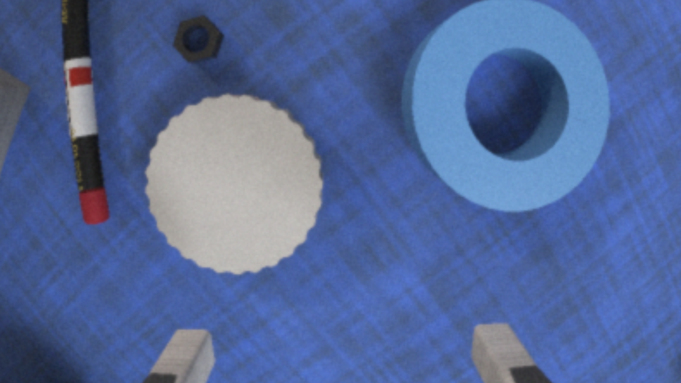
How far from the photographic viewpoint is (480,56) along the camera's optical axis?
4.72 inches

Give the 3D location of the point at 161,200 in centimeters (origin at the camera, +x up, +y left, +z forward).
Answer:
(-0.2, 5.2, 13.0)

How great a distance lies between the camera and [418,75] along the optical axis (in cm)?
12.1

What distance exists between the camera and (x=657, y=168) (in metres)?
0.146

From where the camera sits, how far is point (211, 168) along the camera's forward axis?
12.9 centimetres

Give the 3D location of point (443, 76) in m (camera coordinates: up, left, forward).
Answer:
(0.031, -0.027, 0.121)

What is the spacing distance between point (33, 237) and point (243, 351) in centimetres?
8.9

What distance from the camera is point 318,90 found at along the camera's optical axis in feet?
0.458

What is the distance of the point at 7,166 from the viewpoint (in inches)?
5.54

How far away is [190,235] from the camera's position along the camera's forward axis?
0.435 feet

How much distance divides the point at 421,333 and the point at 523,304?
38 millimetres

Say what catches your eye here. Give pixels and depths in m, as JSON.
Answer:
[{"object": "nut", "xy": [187, 35], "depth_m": 0.132}, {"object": "cap", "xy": [235, 183], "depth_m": 0.130}, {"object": "pen", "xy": [80, 75], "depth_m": 0.128}]

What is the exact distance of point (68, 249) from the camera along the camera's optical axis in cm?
14.7
